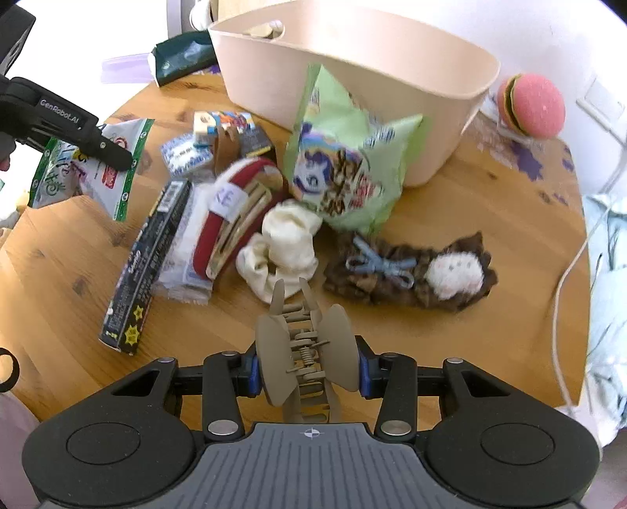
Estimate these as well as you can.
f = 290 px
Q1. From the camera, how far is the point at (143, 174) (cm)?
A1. 27.5

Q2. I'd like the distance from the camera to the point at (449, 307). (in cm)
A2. 19.9

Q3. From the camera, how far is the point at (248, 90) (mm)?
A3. 266

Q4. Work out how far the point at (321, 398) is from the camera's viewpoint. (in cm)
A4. 11.7

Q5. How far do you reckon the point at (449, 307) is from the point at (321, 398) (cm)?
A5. 13.0

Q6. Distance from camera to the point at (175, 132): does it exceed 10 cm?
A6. yes

